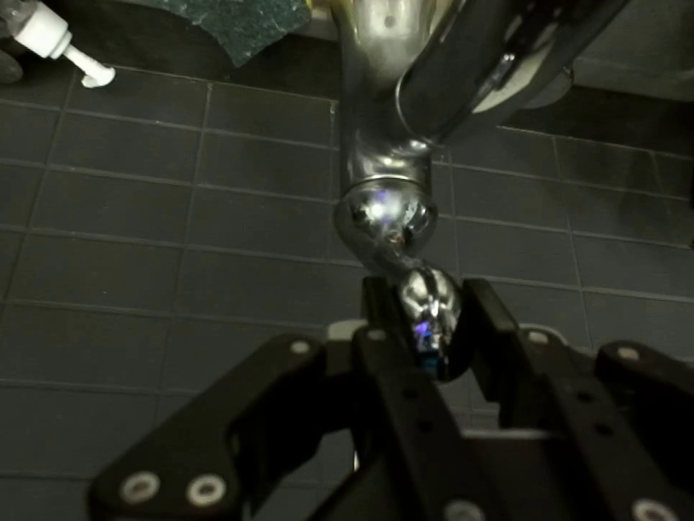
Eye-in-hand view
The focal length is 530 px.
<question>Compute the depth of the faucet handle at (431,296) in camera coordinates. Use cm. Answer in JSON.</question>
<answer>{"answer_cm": 16.1}</answer>
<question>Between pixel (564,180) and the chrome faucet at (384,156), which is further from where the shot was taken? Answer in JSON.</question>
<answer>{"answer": "pixel (564,180)"}</answer>
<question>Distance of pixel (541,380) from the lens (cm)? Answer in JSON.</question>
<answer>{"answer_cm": 10.3}</answer>
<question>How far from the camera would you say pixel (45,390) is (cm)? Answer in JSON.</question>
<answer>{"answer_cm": 31.0}</answer>
